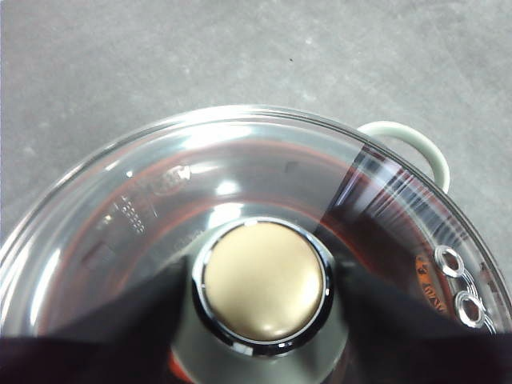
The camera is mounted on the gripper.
- gripper axis vs the lid located at column 264, row 195: inside 2 centimeters? Write 1 for yes and 0 for no.
- 1
- I want to know how far the lid located at column 264, row 195 is from the camera. Round it.
- Approximately 23 centimeters.
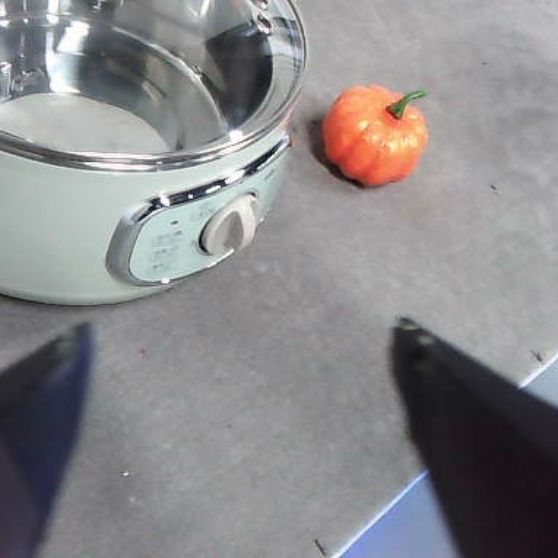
- I want to know how far the pot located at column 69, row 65 is from the camera. Round it.
- Approximately 47 centimeters.
